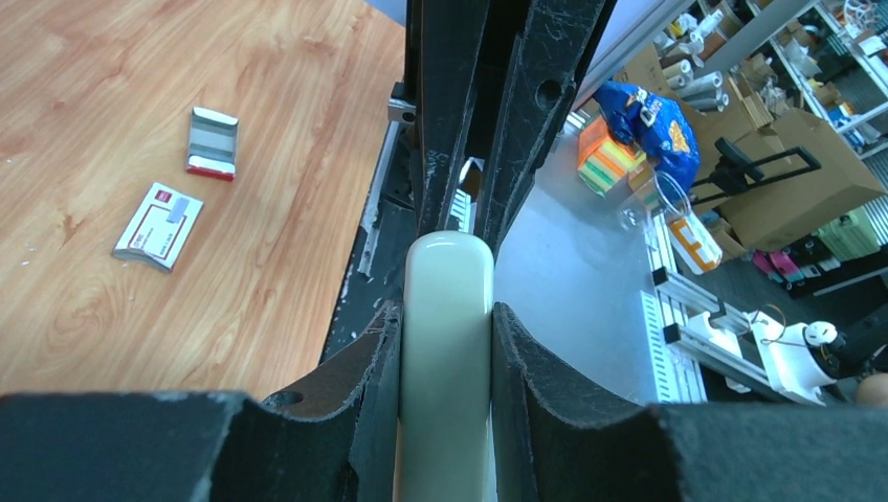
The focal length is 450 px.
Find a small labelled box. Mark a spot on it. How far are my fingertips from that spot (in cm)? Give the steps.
Where the fingertips would meet: pixel (447, 308), depth: about 14.9 cm
Small labelled box: pixel (608, 157), depth: about 77.9 cm
Forward = object depth - fingertip depth = 77.9 - 14.9 = 63.0 cm
Right of the fingertips: about 27.1 cm
Down from the fingertips: about -18.6 cm
Total distance = sqrt(forward^2 + right^2 + down^2) = sqrt(63.0^2 + 27.1^2 + (-18.6)^2) = 71.1 cm
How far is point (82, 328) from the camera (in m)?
0.302
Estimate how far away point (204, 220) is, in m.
0.383
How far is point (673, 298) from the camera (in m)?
0.783
